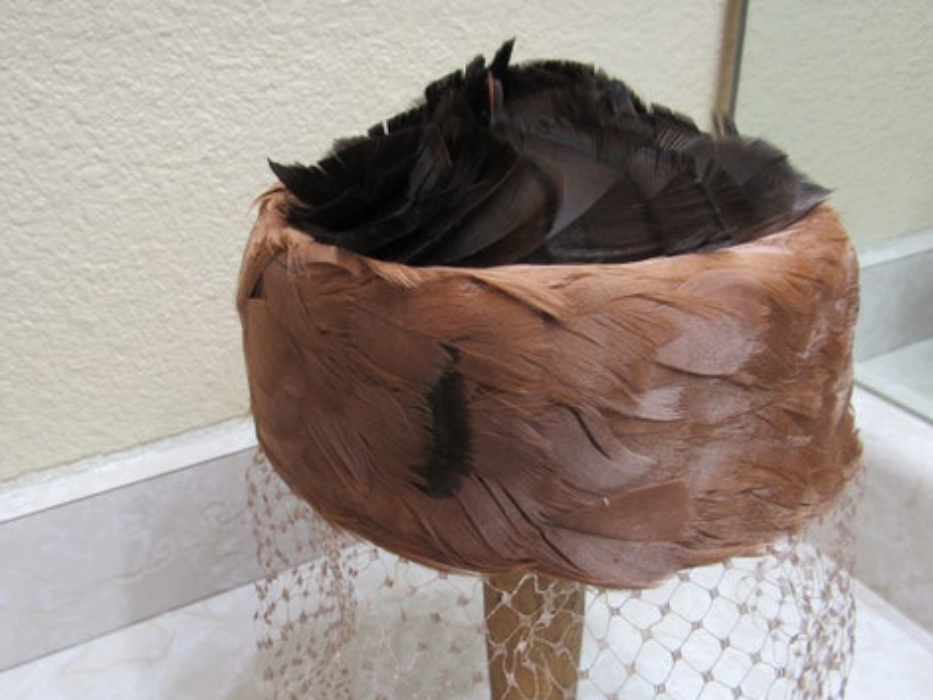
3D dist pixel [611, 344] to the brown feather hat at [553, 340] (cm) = 1.7
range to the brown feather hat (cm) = 36.0
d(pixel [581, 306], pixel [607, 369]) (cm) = 2.0
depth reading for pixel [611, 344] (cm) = 36.0
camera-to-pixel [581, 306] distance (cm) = 35.9
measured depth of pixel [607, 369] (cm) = 36.1
